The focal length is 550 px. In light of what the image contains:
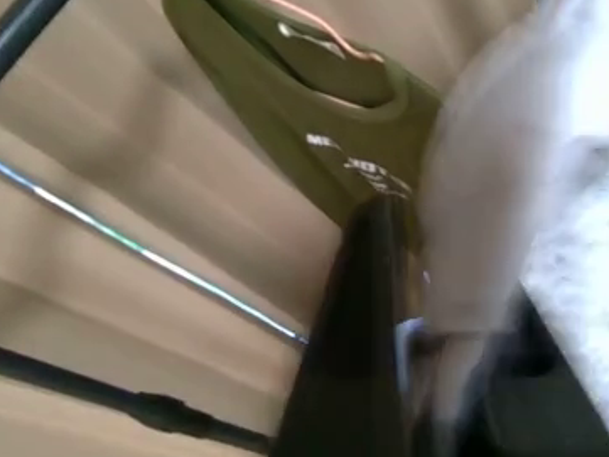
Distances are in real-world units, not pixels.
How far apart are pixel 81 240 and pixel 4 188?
0.096 m

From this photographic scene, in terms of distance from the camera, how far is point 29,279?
622 mm

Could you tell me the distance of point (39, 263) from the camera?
0.622 meters

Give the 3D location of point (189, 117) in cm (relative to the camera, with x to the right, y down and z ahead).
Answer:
(-13.4, -13.3, 67.4)

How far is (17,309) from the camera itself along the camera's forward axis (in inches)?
24.75

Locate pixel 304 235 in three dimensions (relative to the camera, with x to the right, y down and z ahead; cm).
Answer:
(0.3, 1.1, 85.6)

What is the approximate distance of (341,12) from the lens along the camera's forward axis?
0.755m

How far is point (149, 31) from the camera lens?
60.7cm

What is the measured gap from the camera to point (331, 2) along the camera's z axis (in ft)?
2.425

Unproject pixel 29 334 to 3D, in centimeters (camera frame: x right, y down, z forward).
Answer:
(-30.5, 11.9, 64.6)

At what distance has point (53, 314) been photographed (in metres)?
0.655

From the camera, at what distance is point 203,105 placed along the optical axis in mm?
681

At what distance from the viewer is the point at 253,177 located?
2.499ft
